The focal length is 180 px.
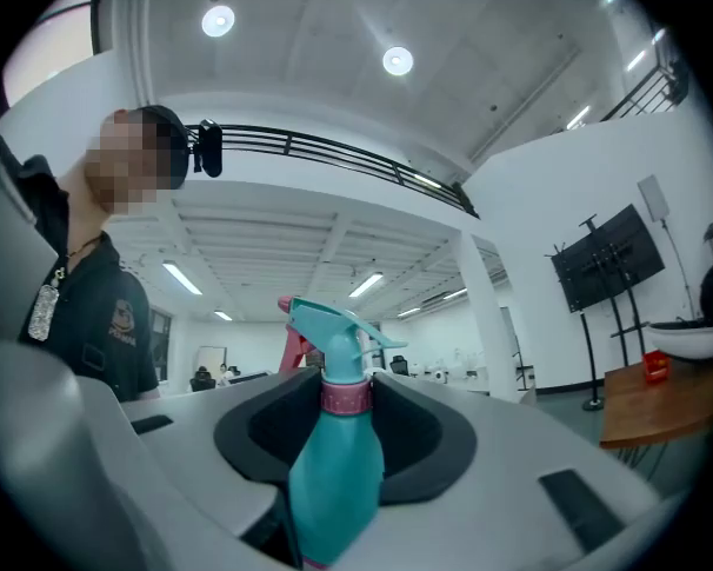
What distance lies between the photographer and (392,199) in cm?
162.2

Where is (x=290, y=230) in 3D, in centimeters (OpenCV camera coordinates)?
(-76.1, -63.7, 191.1)

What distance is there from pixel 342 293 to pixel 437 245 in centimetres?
210.4

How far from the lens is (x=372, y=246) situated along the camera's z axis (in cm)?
242.2

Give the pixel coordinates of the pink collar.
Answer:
[345,397]

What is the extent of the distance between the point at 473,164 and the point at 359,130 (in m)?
3.094

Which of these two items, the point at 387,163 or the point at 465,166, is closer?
the point at 387,163

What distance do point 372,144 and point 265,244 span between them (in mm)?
2630

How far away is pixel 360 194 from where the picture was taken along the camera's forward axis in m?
1.477

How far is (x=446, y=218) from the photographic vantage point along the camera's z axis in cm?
190.5

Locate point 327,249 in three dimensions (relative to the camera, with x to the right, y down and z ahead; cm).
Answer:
(-35.7, -45.4, 215.9)

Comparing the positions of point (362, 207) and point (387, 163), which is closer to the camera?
point (362, 207)

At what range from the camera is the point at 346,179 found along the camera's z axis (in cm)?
146.4

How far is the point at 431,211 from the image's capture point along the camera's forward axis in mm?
1824

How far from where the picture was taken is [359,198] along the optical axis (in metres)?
1.457

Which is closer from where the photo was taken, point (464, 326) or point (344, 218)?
point (344, 218)

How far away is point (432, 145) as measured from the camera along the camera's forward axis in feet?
9.813

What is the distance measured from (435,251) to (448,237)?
1.853 ft
